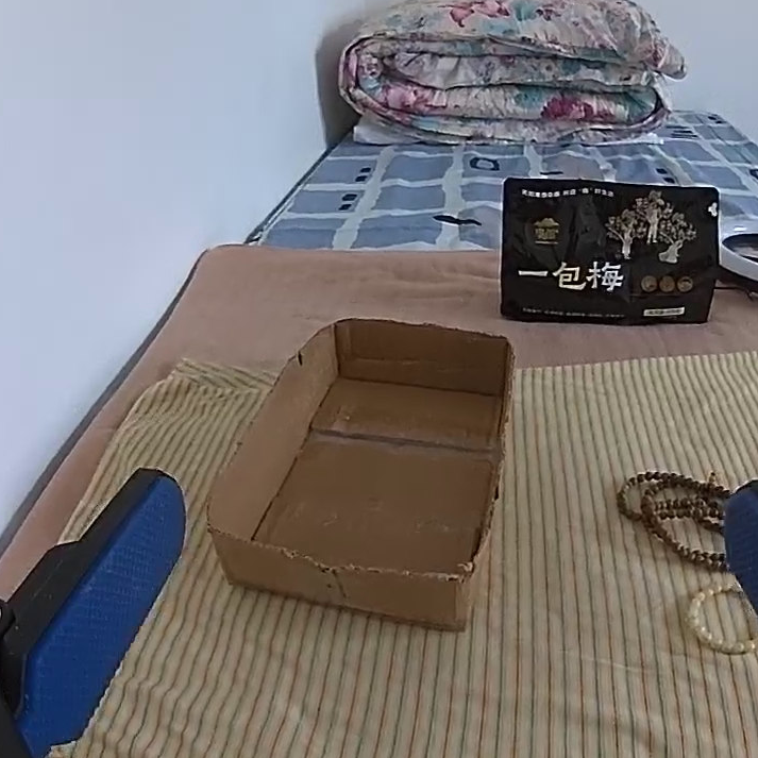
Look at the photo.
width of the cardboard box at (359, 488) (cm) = 18.9
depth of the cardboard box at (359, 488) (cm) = 47.4
